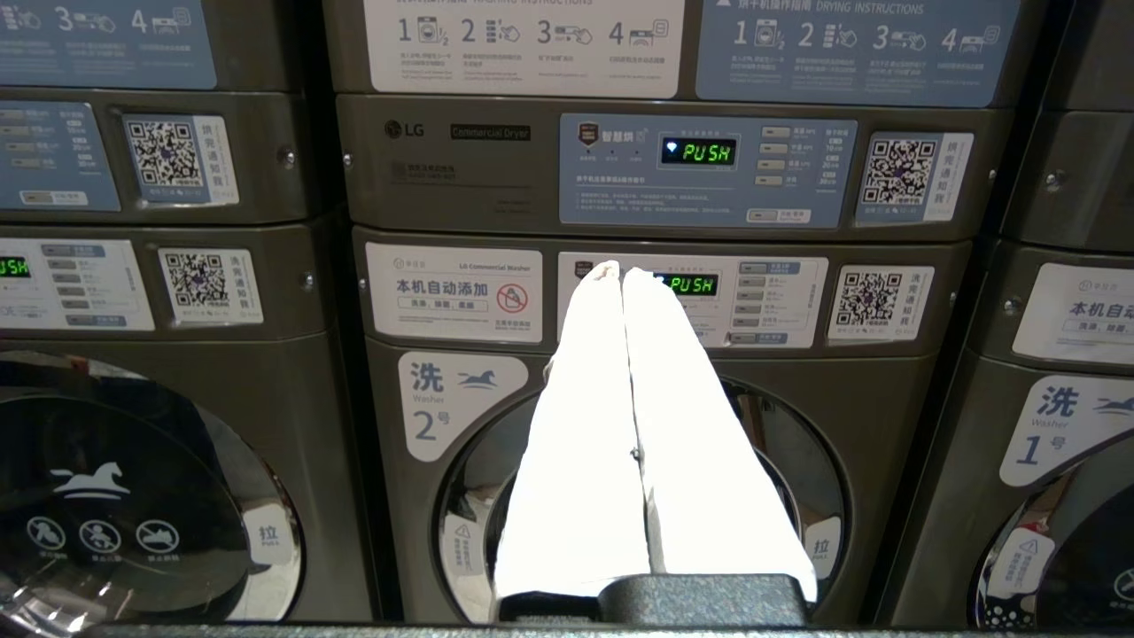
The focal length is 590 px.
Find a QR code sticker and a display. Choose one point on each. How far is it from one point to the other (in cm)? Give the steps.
QR code sticker: at (899, 162), depth: about 57.0 cm
Display: at (695, 151), depth: about 56.1 cm
Gap in the image plane: about 20.3 cm
Depth gap = 57.0 - 56.1 = 0.9 cm
Straight-line distance = sqrt(gap in the image plane^2 + depth gap^2) = sqrt(20.3^2 + 0.9^2) = 20.3 cm
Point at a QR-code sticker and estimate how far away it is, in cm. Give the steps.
Position in the image: (210, 276)
Edges: (167, 286), (256, 286)
Size in pixels = 256 - 167 = 89 px
Real size: about 9.5 cm
Depth = focal length * real size / size in pixels = 590 * 9.5 / 89 = 63.0 cm
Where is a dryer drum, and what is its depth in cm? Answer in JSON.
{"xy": [139, 493], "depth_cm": 76.8}
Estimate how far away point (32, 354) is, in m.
0.671
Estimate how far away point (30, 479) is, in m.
0.763
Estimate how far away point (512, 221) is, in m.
0.592
